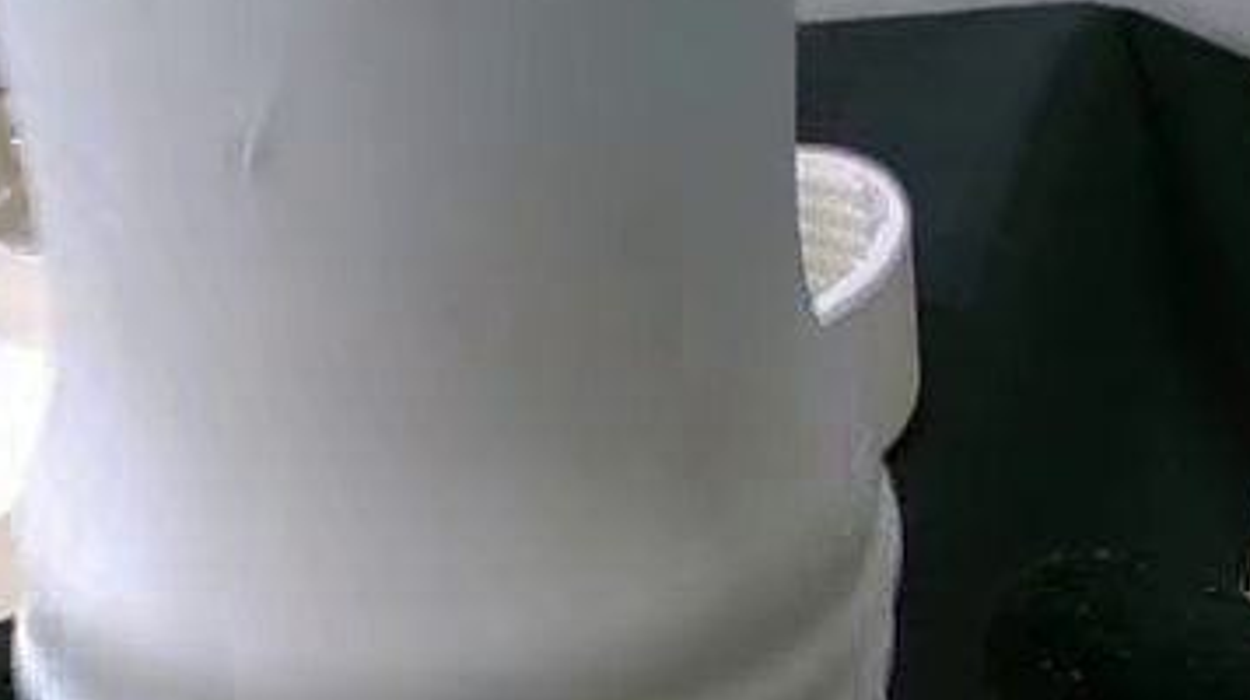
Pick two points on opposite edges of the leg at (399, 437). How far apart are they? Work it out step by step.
Physical size ~ 4.2 cm
Edge pixels: (31, 473), (846, 394)
Apparent size = sqrt((846 - 31)**2 + (473 - 394)**2) = 819 px
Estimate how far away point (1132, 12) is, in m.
0.325
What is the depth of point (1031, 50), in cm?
31.3
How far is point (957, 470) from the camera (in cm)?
23.7
